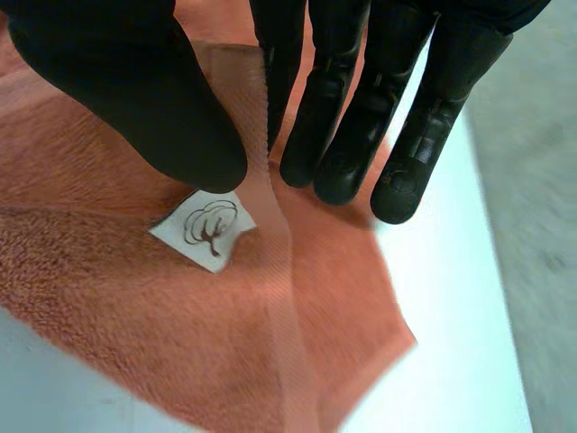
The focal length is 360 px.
Q: What's the distance from my viewpoint to the spot at (573, 93)?
A. 25 centimeters
B. 51 centimeters
A: B.
Q: How much farther into the scene does the spot at (495, 123) lie than the spot at (446, 204)?
A. 6 centimeters
B. 13 centimeters
A: B.
Q: Work out how far the spot at (499, 138) is from the camera's viewpoint.
A. 86 centimeters
B. 57 centimeters
C. 38 centimeters
A: B.
Q: Could you estimate how far the spot at (556, 177) is from the camera?
A. 23 centimeters
B. 15 centimeters
C. 51 centimeters
D. 34 centimeters
A: C.
